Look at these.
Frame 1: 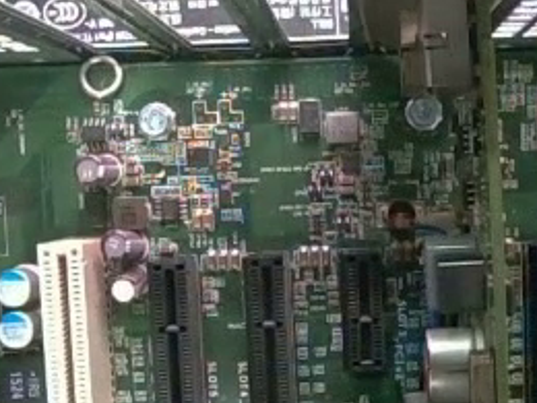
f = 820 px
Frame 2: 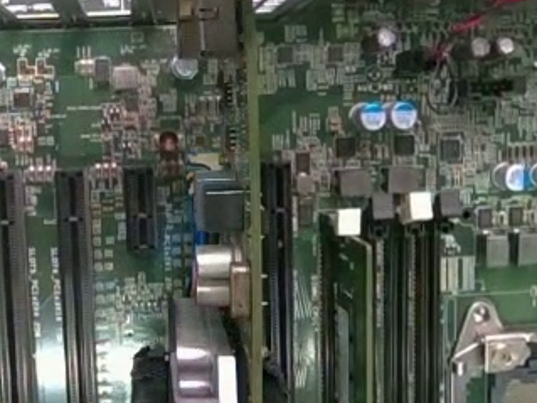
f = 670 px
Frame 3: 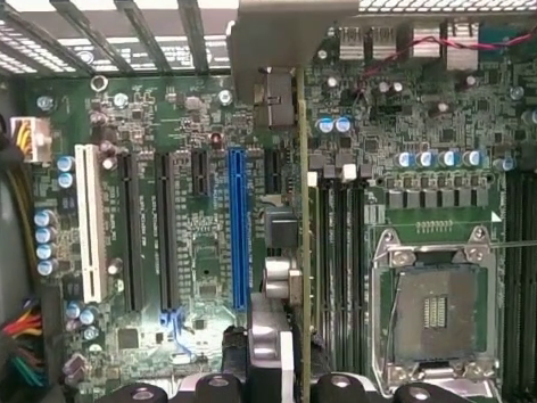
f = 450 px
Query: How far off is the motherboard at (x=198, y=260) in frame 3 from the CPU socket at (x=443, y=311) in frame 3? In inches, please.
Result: Roughly 5.9 inches in a straight line.
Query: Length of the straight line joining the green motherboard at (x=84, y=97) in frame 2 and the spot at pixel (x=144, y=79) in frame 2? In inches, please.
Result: I get 0.7 inches.
